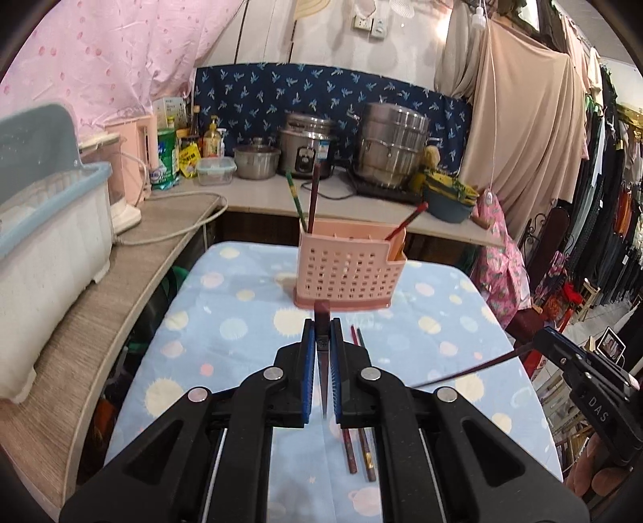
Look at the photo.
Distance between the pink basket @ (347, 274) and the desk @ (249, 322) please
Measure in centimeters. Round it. 18 cm
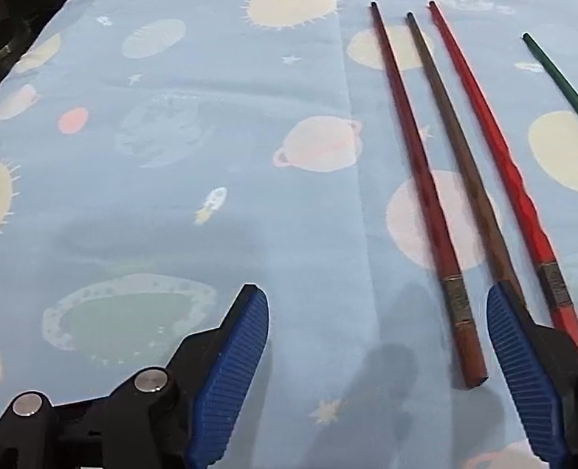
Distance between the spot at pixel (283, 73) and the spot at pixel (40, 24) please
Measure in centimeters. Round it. 46 cm
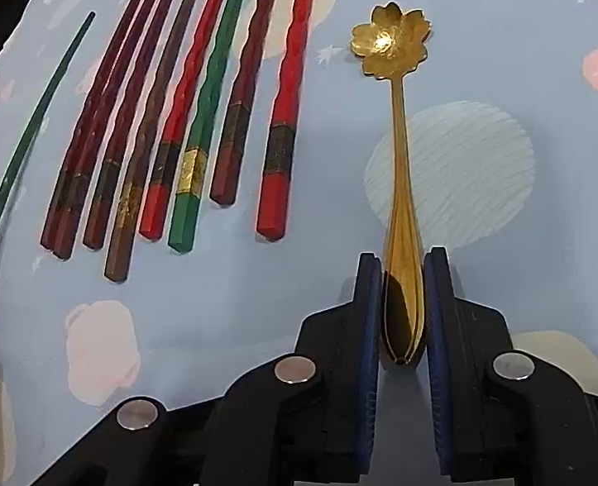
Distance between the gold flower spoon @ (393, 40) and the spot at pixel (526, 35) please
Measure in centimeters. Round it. 5 cm
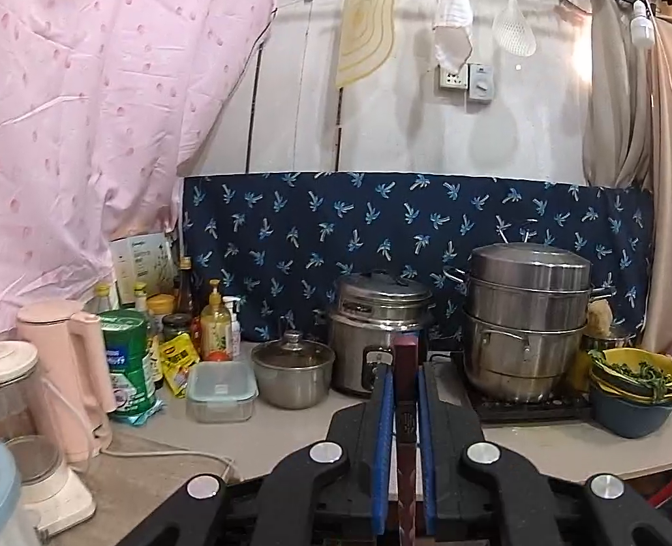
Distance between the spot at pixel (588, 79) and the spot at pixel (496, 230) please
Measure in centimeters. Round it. 68 cm
